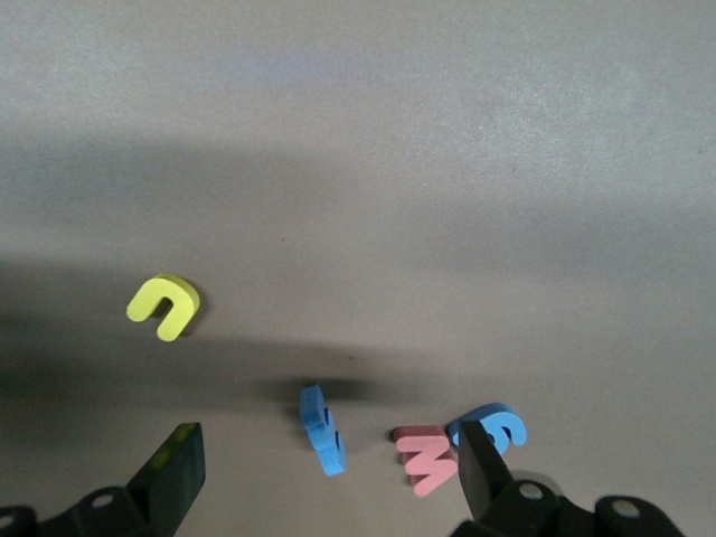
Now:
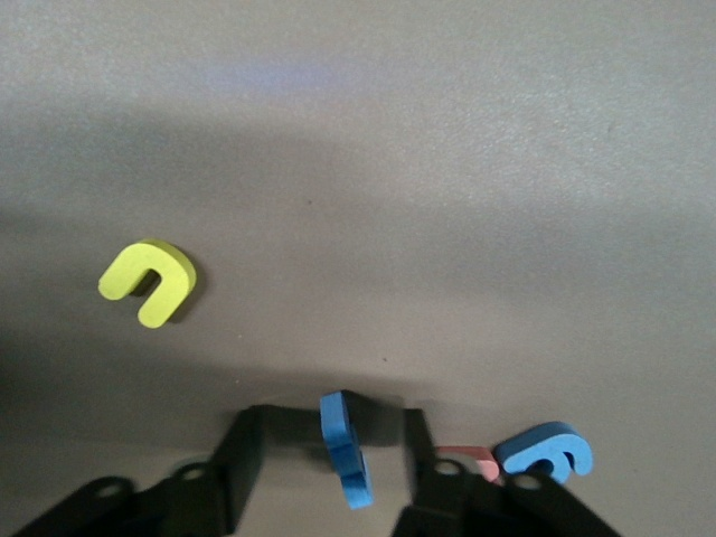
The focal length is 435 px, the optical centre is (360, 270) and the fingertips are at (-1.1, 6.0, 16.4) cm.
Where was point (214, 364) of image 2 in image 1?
[217, 367]
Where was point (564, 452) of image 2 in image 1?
[502, 427]
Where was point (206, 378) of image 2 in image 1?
[212, 378]
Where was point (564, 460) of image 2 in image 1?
[502, 433]
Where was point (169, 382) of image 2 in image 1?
[183, 382]
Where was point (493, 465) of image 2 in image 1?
[445, 440]
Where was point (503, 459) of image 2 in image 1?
[453, 434]
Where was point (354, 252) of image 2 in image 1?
[329, 265]
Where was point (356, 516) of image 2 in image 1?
[330, 480]
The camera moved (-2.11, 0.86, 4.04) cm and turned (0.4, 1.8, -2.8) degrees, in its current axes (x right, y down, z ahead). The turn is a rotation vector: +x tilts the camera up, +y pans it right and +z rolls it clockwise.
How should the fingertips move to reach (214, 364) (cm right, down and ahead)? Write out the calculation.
Same point in image 1: (217, 367)
Lens distortion: small
With the camera's turn undone = (217, 367) rotated by (-0.4, -1.8, 2.8) degrees = (197, 364)
Shift in x = 197 - 214 = -17 px
Pixels from centre = 197 - 360 = -163 px
Depth = (focal length * move right - pixels from centre * move ahead) / shift = (435 * (-2.11) - (-163) * 4.04) / (-17) = (-917.85 - (-658.52)) / (-17) = -259.33 / (-17) = 15.3 cm
Right of the camera = (x - centre x) * depth / focal length = (214 - 360) * 15.3 / 435 = -5.1 cm
Down from the camera = (y - centre y) * depth / focal length = (364 - 270) * 15.3 / 435 = 3.3 cm
Offset = (right, down, depth) - fingertips = (-5.1, 3.3, 15.3) - (-1.1, 6.0, 16.4) = (-4.0, -2.7, -1.1) cm
Would the fingertips close on that exact spot? no
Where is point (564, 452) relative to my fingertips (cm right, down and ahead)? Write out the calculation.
Same point in image 1: (502, 427)
Lens distortion: small
With the camera's turn undone = (502, 427) rotated by (-0.4, -1.8, 2.8) degrees = (480, 435)
Shift in x = 480 - 564 = -84 px
Pixels from centre = 480 - 360 = 120 px
Depth = (focal length * move right - pixels from centre * move ahead) / shift = (435 * (-2.11) - 120 * 4.04) / (-84) = (-917.85 - 484.8) / (-84) = -1402.65 / (-84) = 16.7 cm
Right of the camera = (x - centre x) * depth / focal length = (564 - 360) * 16.7 / 435 = 7.8 cm
Down from the camera = (y - centre y) * depth / focal length = (452 - 270) * 16.7 / 435 = 7.0 cm
Offset = (right, down, depth) - fingertips = (7.8, 7.0, 16.7) - (-1.1, 6.0, 16.4) = (8.9, 1.0, 0.3) cm
Would the fingertips close on that exact spot? no
